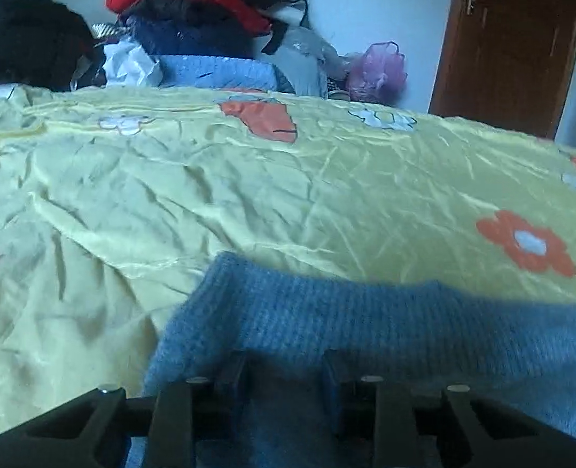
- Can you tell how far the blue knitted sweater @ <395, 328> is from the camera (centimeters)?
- 17.0 cm
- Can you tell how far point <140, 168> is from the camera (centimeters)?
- 30.9 cm
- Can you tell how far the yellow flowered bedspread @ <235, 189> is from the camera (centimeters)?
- 30.1 cm
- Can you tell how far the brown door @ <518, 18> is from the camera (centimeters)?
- 179.6 cm
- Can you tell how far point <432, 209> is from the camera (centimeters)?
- 32.0 cm
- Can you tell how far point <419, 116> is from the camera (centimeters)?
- 59.4 cm
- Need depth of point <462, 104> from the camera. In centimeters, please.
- 211.3 cm
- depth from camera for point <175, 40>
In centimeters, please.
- 136.1 cm
